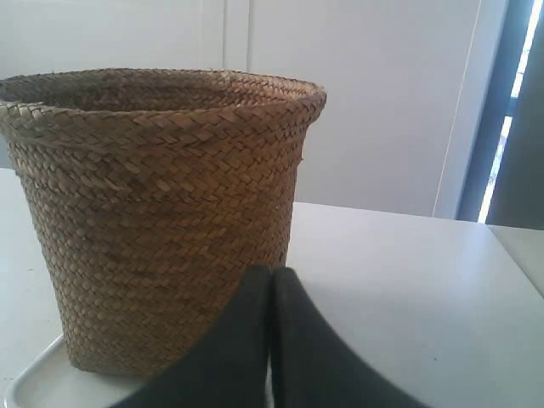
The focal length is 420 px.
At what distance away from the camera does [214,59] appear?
109.7 cm

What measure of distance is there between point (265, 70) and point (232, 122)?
875mm

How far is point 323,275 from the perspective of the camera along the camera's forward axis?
53.6cm

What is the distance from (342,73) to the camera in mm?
1056

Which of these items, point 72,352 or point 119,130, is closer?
point 119,130

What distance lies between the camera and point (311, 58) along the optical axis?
1.05m

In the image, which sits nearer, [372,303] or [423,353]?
[423,353]

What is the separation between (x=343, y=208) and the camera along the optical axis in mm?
756

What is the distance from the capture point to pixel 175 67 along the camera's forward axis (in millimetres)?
1115

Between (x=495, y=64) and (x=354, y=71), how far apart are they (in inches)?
13.13

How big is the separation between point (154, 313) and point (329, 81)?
0.87m

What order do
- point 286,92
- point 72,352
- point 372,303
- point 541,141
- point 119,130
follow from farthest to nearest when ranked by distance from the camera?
point 541,141 > point 372,303 > point 286,92 > point 72,352 > point 119,130

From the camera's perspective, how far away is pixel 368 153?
43.90 inches

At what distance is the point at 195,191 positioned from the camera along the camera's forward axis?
271 millimetres

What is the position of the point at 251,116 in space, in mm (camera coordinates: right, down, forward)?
(-12, -42, 254)

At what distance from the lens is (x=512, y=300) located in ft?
1.67

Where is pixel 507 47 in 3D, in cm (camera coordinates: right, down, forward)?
(56.2, -33.1, 100.6)

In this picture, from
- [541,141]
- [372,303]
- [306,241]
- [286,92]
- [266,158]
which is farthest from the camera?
[541,141]

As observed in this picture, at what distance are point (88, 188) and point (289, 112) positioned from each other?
13.6cm

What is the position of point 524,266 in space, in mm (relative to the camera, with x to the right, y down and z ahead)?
(355, 112, 590)

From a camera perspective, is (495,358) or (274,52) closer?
(495,358)

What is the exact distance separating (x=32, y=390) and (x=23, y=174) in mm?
185

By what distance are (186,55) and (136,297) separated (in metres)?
0.91
